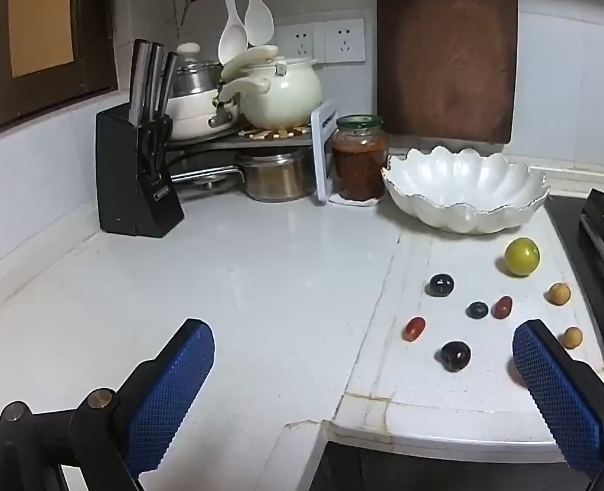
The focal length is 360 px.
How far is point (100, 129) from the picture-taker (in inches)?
20.86

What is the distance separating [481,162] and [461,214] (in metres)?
0.260

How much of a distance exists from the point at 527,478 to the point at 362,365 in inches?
8.72

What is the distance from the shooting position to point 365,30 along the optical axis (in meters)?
0.618

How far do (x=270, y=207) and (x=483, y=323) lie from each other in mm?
442

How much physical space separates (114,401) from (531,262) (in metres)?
0.448

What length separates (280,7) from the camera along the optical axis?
0.656 metres

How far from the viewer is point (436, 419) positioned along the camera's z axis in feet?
0.872

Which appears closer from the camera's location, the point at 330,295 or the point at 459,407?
the point at 459,407

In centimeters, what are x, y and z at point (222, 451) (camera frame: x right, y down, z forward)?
(-7.3, 17.2, 26.7)

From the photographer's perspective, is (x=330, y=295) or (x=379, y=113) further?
(x=379, y=113)

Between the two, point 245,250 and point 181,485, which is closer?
point 181,485

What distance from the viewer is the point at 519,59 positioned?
0.529 meters

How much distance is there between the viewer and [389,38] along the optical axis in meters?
0.589

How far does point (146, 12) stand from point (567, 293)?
3.100ft

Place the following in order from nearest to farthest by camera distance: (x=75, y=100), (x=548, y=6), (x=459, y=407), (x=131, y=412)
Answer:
(x=131, y=412), (x=459, y=407), (x=548, y=6), (x=75, y=100)

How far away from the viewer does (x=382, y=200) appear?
2.104 feet

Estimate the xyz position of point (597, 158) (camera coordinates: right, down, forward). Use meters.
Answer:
(0.605, -0.173, 0.550)

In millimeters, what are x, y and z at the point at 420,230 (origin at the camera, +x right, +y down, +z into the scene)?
(182, -23, 541)

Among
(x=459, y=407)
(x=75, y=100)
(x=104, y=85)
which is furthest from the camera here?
(x=104, y=85)

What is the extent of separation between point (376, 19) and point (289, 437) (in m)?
0.699

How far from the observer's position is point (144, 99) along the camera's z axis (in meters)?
0.504

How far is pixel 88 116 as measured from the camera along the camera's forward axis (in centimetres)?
61.5
